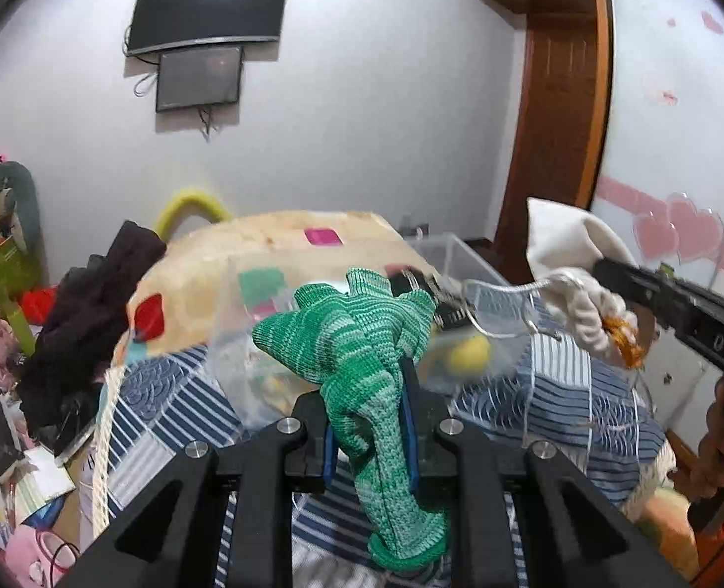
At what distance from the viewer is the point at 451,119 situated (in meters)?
1.674

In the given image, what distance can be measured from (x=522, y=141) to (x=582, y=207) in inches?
43.02

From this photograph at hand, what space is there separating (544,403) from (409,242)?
22.7 cm

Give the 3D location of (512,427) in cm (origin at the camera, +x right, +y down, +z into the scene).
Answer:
(13.1, 11.8, 22.7)

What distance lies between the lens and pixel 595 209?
3.271ft

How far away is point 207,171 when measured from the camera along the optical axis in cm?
125.3

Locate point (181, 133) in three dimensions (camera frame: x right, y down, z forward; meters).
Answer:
(-0.845, -0.738, 1.095)

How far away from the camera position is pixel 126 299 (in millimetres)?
548

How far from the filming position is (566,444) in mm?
206

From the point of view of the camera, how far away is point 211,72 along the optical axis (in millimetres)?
955

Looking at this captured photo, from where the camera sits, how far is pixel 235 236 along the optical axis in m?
0.695

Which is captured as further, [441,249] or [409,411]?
[441,249]

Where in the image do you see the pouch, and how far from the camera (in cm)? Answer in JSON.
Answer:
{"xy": [565, 249], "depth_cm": 14.2}

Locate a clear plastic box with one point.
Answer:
(451,264)

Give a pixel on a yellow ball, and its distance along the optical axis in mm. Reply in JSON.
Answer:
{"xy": [468, 356], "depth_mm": 227}

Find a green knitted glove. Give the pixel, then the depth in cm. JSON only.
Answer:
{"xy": [366, 348], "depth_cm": 9.7}

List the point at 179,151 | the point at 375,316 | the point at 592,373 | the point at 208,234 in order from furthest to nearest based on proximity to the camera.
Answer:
the point at 179,151 > the point at 208,234 > the point at 592,373 > the point at 375,316

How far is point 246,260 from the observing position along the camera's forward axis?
0.305 m

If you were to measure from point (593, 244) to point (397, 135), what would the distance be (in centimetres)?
171.1

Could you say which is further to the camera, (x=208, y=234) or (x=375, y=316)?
(x=208, y=234)

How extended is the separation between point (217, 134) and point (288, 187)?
471 millimetres
